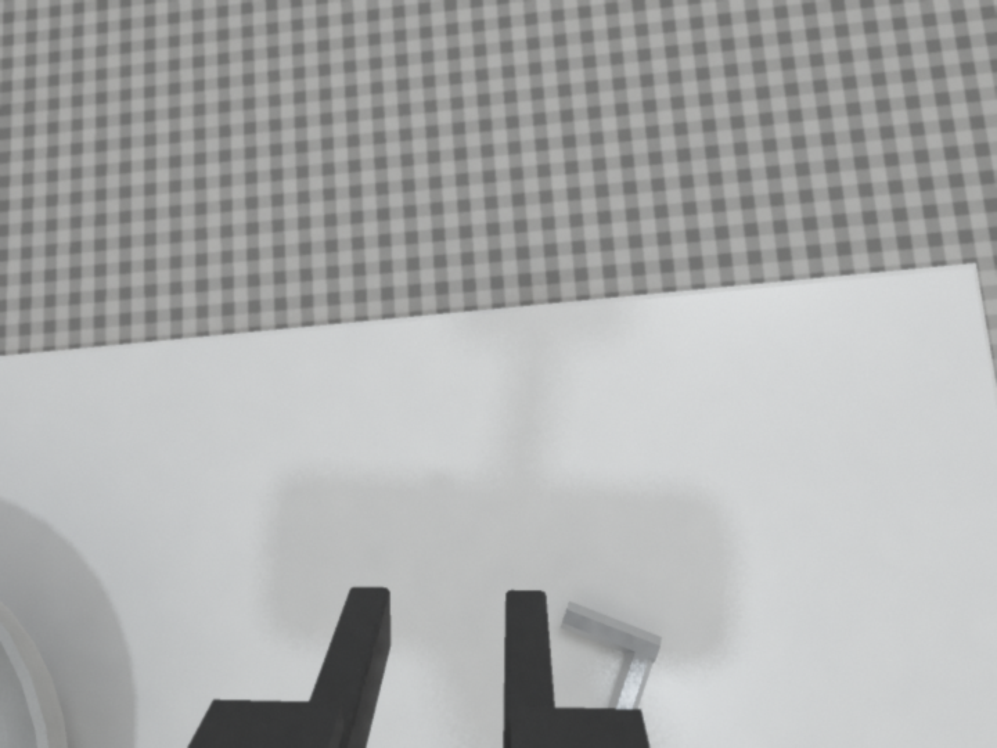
### How far forward along the gripper's pointing direction does pixel (489, 686) sit relative to the gripper's fingertips in millimetres? A rough figure will do. Leave out the unit.
81

### Say whether the arm needs to shift left or right to align with the hex key.
right

### fingers to pixel (43, 549) how far
Answer in millimetres. A rough figure will do. Leave out the unit.
185

### Would a 37 mm advance of the TCP along its approach vector fall short of the hex key?
yes

### Which way is pixel (763, 421) from the gripper, left or right?
right

